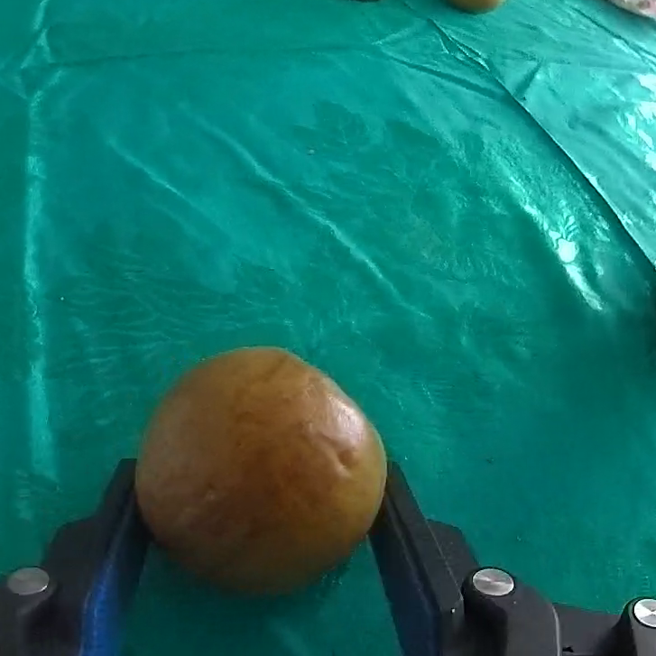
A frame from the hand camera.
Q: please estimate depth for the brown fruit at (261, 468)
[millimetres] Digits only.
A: 89
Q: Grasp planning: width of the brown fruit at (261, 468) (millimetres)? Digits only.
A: 44
